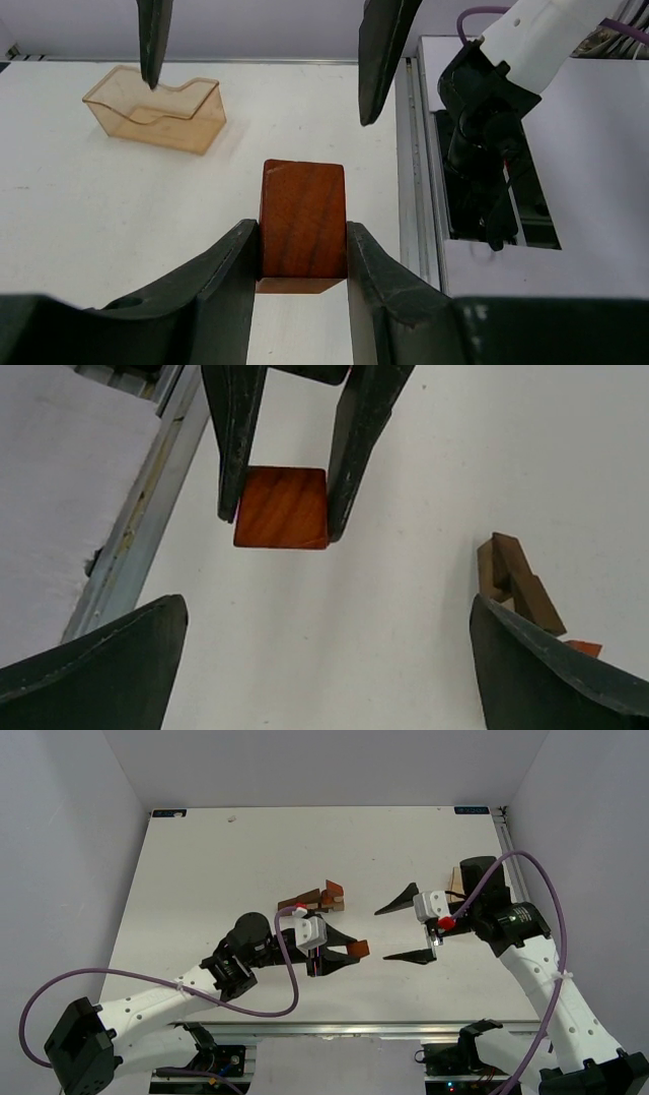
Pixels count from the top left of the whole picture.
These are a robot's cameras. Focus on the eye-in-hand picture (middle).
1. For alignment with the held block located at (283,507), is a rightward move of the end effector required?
No.
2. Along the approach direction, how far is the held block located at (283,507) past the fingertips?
Around 4.3cm to go.
